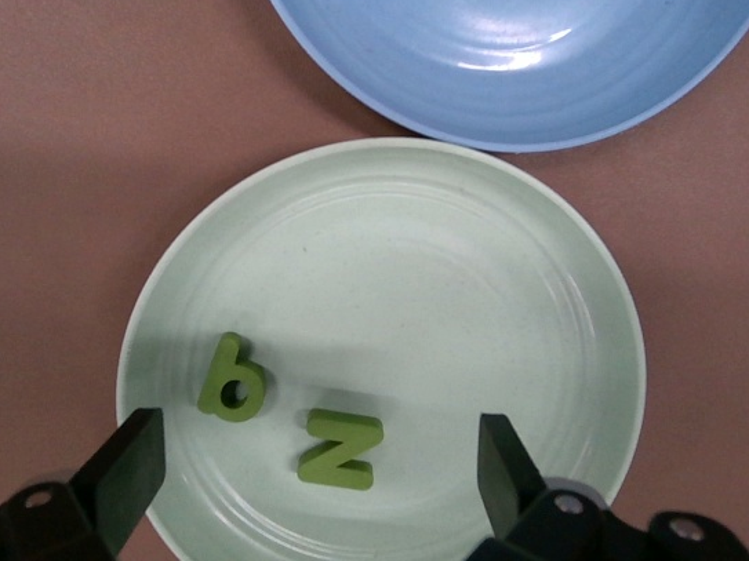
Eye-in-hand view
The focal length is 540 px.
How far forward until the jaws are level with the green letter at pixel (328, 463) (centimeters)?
Around 5 cm forward.
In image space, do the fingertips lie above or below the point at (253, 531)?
In the shot, the fingertips are above the point at (253, 531).
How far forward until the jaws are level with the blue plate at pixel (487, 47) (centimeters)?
Around 5 cm forward.
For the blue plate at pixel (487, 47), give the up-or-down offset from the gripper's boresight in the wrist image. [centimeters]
Roughly 13 cm up.
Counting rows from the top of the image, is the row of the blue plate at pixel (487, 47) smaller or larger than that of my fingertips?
The row number is smaller for the blue plate at pixel (487, 47).
